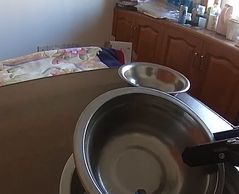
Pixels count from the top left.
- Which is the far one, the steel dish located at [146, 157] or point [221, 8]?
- point [221, 8]
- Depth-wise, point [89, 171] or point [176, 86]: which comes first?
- point [89, 171]
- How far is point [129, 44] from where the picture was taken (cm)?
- 200.2 centimetres
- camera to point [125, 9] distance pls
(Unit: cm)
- 202.0 centimetres
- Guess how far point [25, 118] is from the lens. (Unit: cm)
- 31.3 centimetres
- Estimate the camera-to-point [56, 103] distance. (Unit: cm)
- 35.5 centimetres
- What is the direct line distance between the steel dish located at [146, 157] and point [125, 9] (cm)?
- 201.7 centimetres
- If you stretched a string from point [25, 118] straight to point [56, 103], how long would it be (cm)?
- 5.9 centimetres
